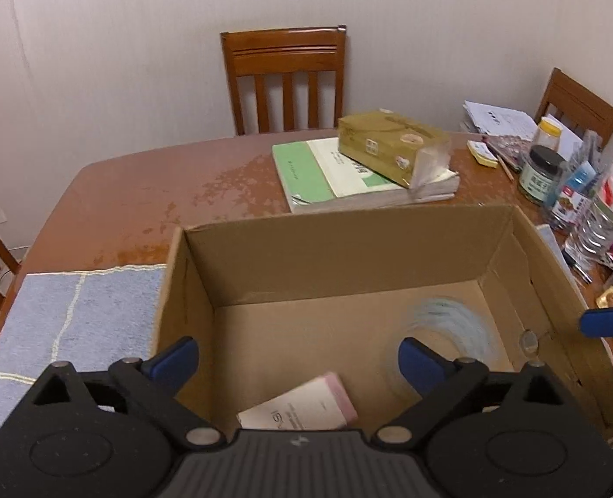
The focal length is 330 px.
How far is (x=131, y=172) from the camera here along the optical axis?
494 mm

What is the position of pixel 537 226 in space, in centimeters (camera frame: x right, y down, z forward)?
(31.9, -3.5, 36.5)

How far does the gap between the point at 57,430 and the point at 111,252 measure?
1.225 ft

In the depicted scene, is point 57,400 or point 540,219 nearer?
point 57,400

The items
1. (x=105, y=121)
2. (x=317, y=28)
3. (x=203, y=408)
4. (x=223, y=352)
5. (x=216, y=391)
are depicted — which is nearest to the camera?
(x=203, y=408)

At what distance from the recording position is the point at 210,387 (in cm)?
24.2

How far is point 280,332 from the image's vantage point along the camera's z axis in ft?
0.94

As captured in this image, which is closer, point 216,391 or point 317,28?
point 216,391

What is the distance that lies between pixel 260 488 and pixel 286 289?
9.84 inches

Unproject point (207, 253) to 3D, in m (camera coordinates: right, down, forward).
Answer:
(-0.078, 0.003, 0.249)

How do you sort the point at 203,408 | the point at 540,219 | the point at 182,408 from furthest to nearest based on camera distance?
the point at 540,219, the point at 203,408, the point at 182,408

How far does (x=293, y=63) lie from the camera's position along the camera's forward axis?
89.5 cm

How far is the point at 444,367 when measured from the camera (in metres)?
0.10

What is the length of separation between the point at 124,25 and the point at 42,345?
1.01m

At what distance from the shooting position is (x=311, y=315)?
11.73 inches

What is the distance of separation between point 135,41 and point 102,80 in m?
0.19

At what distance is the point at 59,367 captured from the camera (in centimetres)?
7.4

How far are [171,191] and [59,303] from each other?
23.0 centimetres

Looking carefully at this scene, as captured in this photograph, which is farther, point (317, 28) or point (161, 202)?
point (317, 28)

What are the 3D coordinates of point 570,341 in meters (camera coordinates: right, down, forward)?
(0.205, 0.068, 0.181)

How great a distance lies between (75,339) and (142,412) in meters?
0.29

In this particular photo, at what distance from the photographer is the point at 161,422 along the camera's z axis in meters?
0.06

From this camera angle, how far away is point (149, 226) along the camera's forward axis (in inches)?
15.56
